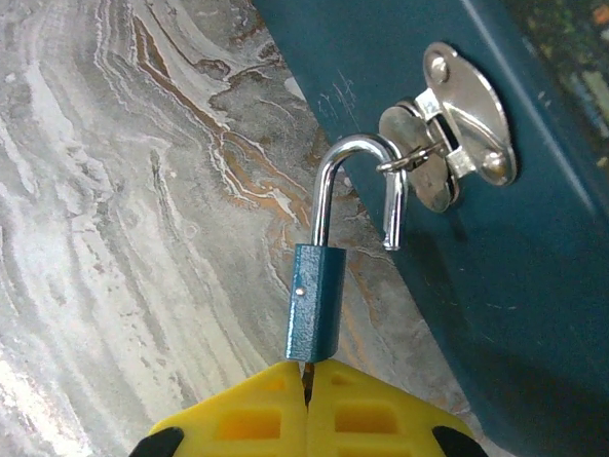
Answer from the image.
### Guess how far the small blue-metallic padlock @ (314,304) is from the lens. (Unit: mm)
82

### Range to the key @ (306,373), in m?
0.085

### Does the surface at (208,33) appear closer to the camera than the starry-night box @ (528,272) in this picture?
nope

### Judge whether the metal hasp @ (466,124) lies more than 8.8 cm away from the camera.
nope

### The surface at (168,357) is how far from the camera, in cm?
10.6

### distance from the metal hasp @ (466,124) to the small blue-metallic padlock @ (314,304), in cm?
4.4

